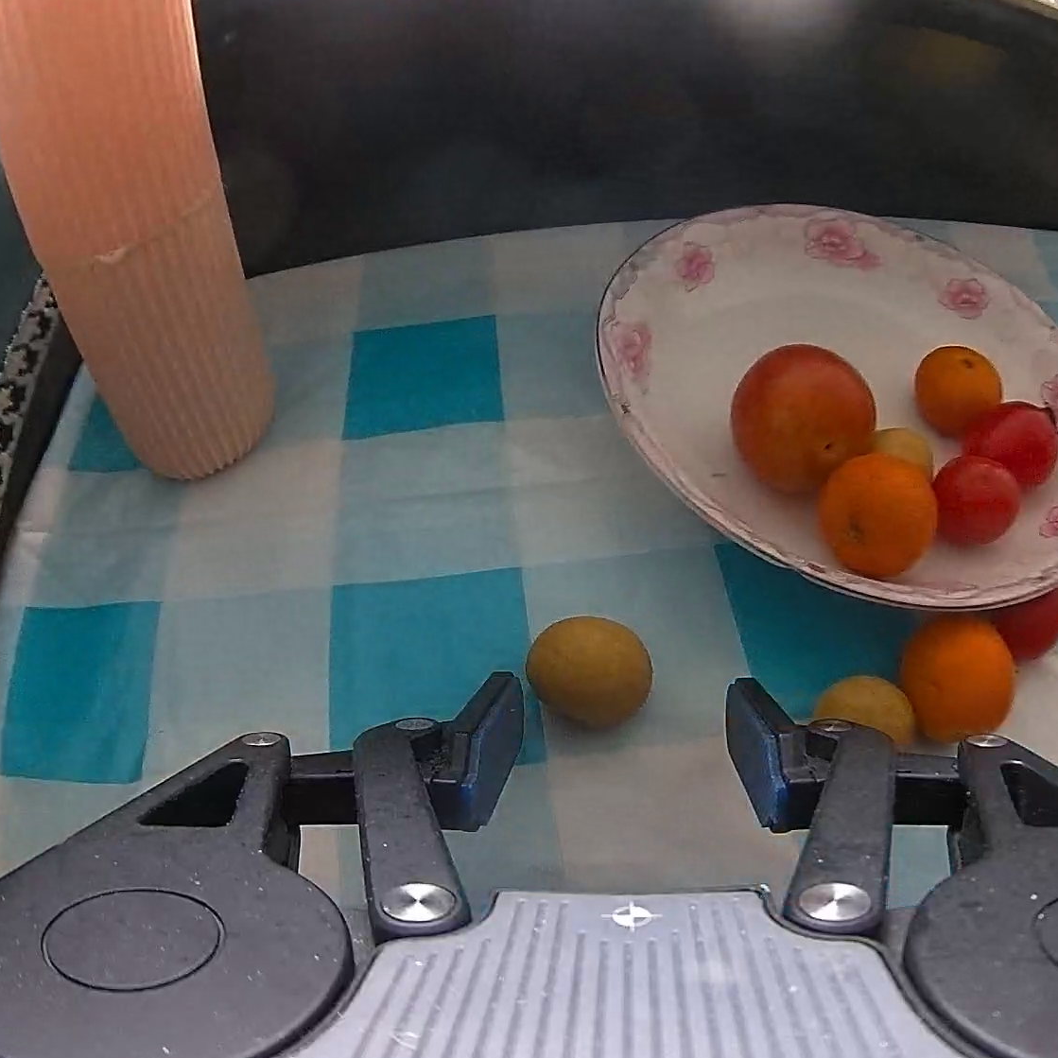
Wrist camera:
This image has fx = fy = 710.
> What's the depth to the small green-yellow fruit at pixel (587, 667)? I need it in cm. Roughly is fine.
Its depth is about 16cm.
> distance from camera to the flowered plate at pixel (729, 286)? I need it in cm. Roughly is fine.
It's 26cm away.
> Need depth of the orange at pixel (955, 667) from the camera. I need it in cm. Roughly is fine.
Approximately 16cm.
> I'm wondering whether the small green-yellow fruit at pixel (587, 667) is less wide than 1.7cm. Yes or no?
no
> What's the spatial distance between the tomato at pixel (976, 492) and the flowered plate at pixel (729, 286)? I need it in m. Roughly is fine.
I'd say 0.13m.
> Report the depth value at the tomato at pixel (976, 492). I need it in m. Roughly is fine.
The depth is 0.19m.
